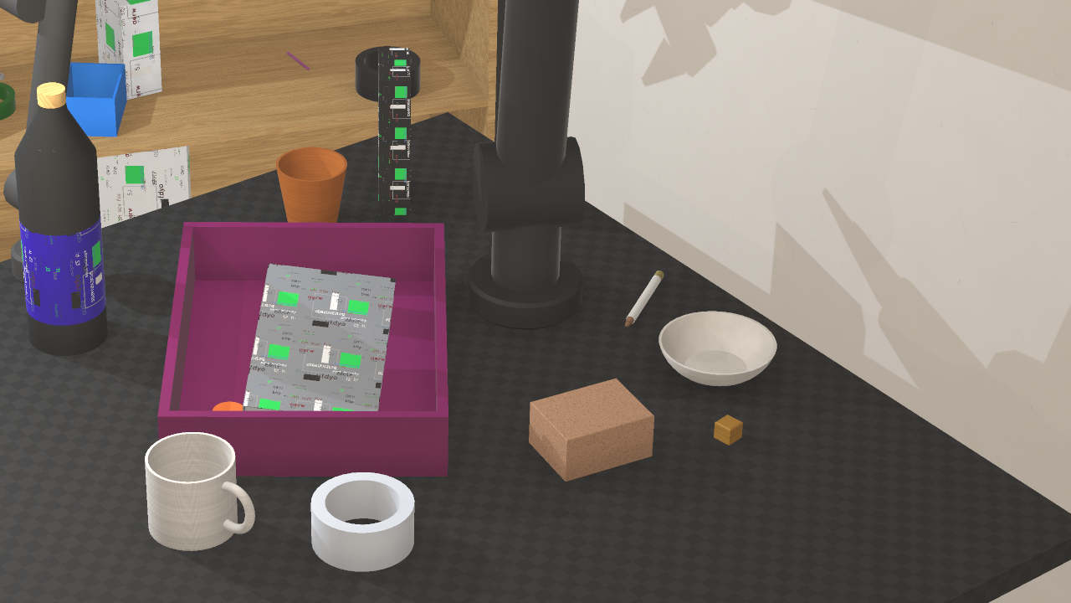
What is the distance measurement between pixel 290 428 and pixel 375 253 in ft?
1.307

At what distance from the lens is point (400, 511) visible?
2789 mm

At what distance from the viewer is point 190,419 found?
113.18 inches

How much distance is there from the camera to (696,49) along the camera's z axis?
11.483ft

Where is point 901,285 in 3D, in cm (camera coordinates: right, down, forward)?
(43.7, -1.9, 332.5)

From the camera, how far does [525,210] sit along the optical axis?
310.6 cm

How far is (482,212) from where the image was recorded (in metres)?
3.135

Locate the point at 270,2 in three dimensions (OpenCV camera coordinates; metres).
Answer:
(-0.434, -0.490, 4.565)

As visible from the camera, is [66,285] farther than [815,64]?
No

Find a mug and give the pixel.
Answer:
(194,492)

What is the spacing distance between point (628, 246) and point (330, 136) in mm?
1482

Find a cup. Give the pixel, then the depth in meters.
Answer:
(311,184), 3.296 meters

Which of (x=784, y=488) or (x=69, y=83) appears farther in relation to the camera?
(x=69, y=83)

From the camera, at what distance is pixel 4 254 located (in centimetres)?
459.3

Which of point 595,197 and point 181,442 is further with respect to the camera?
point 595,197

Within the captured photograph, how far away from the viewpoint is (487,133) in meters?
4.455

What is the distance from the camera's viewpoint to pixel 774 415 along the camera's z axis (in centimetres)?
304.0

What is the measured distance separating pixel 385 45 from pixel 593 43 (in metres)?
0.962

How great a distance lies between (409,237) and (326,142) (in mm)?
1542
